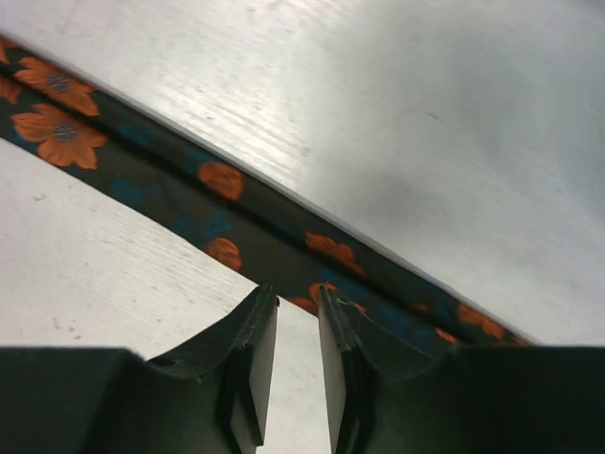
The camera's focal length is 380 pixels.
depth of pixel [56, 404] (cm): 2.9
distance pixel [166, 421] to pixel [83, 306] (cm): 25.1
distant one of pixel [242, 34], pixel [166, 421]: pixel [242, 34]
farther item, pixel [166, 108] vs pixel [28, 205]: pixel [28, 205]
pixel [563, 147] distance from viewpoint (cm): 16.4
